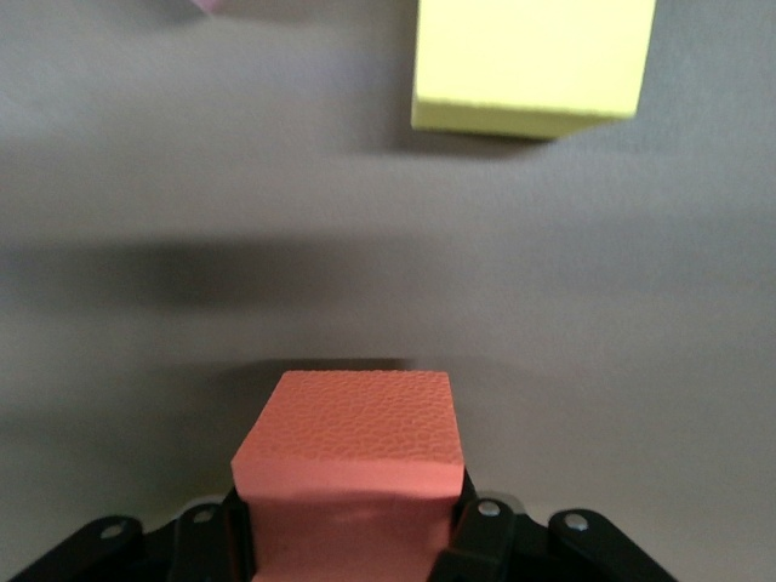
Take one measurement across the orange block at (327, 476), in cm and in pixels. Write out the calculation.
Physical span ≈ 5.8 cm
Edges: (233, 476), (462, 476)
Span in pixels = 462 - 233 = 229 px
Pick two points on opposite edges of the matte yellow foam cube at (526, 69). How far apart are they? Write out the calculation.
Physical span ≈ 5.9 cm
Edges: (416, 69), (643, 69)
Span in pixels = 643 - 416 = 227 px
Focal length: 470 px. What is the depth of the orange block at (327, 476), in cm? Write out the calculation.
Depth = focal length · physical span / span in pixels = 470 · 5.8 / 229 = 11.9 cm
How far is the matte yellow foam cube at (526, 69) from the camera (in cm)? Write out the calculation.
Depth = focal length · physical span / span in pixels = 470 · 5.9 / 227 = 12.2 cm
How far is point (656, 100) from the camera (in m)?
0.176
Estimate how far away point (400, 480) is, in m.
0.118
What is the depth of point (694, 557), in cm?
22.1
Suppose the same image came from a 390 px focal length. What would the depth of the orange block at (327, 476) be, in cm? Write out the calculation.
Depth = focal length · physical span / span in pixels = 390 · 5.8 / 229 = 9.9 cm
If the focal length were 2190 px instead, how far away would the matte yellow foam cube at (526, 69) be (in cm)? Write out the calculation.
Depth = focal length · physical span / span in pixels = 2190 · 5.9 / 227 = 56.9 cm
